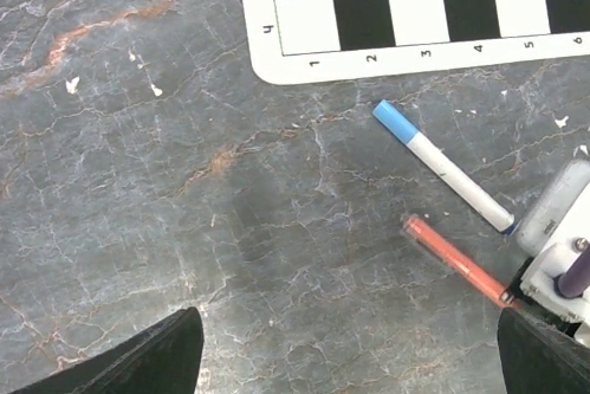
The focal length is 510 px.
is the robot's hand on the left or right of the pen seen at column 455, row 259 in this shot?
left
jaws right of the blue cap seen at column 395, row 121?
No
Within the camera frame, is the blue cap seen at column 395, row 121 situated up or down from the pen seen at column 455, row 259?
up
